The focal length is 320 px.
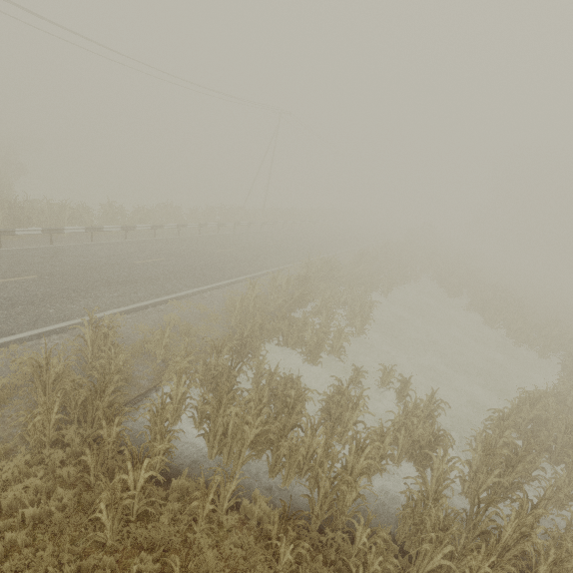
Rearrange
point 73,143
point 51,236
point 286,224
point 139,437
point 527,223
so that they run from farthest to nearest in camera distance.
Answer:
point 73,143 → point 527,223 → point 286,224 → point 51,236 → point 139,437

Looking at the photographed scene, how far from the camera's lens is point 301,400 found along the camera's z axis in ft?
27.6

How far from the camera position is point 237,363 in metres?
8.85

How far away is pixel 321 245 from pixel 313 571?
26693 mm

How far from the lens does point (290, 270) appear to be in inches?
847

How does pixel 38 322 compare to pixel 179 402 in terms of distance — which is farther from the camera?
pixel 38 322

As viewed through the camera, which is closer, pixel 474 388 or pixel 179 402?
pixel 179 402

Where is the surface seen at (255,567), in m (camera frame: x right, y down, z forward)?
(-0.53, 4.77, 5.39)

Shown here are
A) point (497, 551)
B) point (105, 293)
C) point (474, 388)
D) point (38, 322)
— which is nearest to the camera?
point (497, 551)

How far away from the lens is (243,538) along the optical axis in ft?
19.1

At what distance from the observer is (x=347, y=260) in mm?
28220

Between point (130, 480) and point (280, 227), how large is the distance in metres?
31.8

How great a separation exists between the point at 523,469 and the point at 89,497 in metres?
9.75

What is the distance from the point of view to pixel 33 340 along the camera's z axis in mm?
9372

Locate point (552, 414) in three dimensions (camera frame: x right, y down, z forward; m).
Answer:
(8.78, 4.23, 10.36)

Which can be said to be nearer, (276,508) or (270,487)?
(276,508)

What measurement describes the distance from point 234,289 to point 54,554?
1214 centimetres

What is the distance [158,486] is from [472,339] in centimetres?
1912

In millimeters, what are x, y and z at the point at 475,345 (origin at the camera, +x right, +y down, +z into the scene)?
(11180, 3510, 18646)
